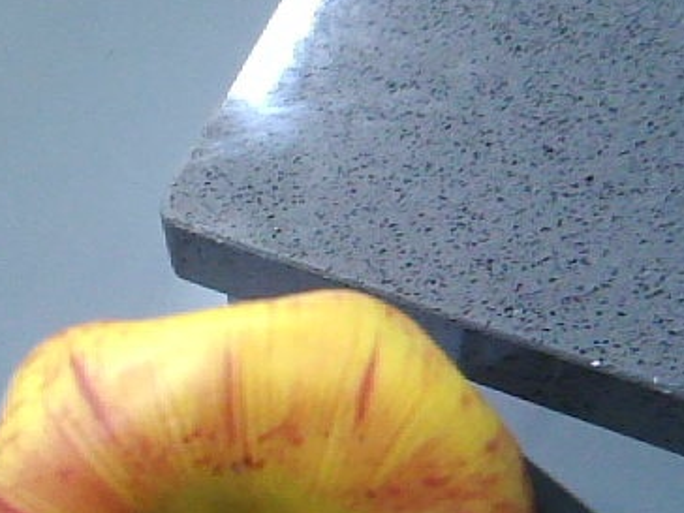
Question: What's the camera depth reading for the point at (15,186)?
A: 690 cm
B: 314 cm
C: 143 cm
D: 1518 cm
Answer: C

Question: Which object lies further away from the lens, the point at (139,275) or the point at (14,87)?
A: the point at (139,275)
B: the point at (14,87)
Answer: B

Question: Please tell me the depth of the point at (397,465) as seen from the camera.
A: 9 cm
B: 18 cm
Answer: A

Question: Out of the point at (371,476) and the point at (141,55), which is closer in?
A: the point at (371,476)
B: the point at (141,55)
Answer: A

Question: Quick check: how far is the point at (14,87) from the point at (139,275)?
A: 46 cm
B: 71 cm
C: 30 cm
D: 20 cm
Answer: A

Question: Camera distance of the point at (352,476)?
A: 9 cm
B: 4 cm
C: 6 cm
D: 3 cm
Answer: A

